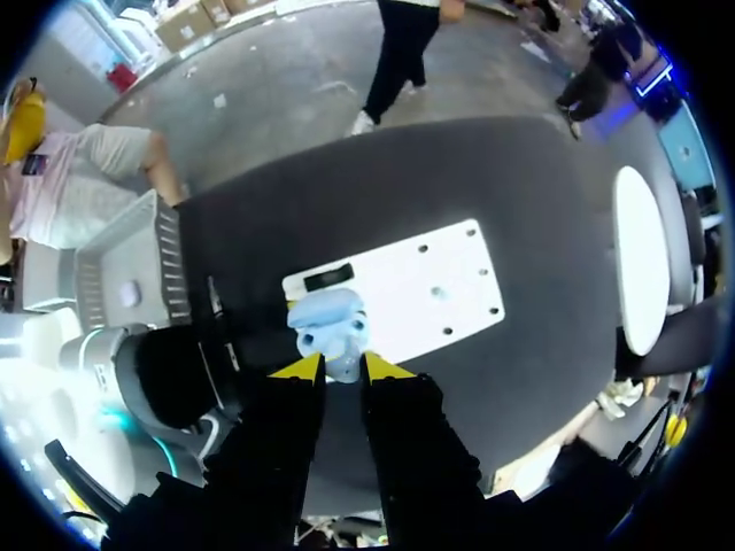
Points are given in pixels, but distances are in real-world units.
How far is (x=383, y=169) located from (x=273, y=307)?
0.257 meters

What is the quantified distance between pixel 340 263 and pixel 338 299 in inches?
7.35

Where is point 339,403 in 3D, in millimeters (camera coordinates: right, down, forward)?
(-20, 195, 311)

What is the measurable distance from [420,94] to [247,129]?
41.86 inches

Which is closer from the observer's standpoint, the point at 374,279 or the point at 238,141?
the point at 374,279

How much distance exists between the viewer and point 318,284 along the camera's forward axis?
0.991ft

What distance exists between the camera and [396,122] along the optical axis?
1.145m

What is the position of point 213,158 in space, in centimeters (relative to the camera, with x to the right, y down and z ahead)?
(-83.4, -65.1, 117.1)

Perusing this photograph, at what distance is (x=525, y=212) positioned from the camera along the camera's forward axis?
32.8 cm

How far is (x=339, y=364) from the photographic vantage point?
11.7cm

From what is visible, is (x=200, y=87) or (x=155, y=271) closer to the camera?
(x=155, y=271)

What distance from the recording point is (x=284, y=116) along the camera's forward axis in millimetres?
1182

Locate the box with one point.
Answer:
(121, 276)

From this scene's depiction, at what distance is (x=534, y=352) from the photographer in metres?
0.305

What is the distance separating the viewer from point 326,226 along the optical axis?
336 mm

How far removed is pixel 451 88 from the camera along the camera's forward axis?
115.6 cm

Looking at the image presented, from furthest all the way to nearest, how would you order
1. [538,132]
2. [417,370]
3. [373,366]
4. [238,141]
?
[238,141], [538,132], [417,370], [373,366]

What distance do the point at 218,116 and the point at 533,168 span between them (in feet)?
5.659
